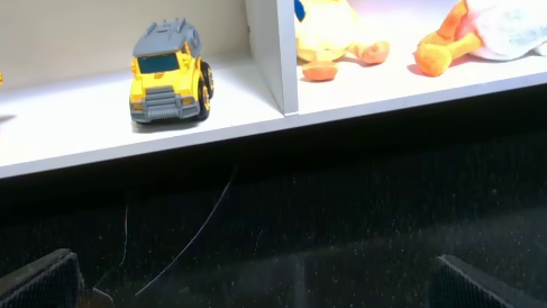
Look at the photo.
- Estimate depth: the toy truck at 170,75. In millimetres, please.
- 288mm
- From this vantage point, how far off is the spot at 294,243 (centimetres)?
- 31.1cm
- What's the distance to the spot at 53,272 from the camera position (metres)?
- 0.081m
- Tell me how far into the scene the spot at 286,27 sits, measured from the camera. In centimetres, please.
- 27.2cm
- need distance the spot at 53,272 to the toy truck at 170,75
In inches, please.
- 9.0in
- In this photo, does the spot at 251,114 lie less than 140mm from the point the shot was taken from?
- no
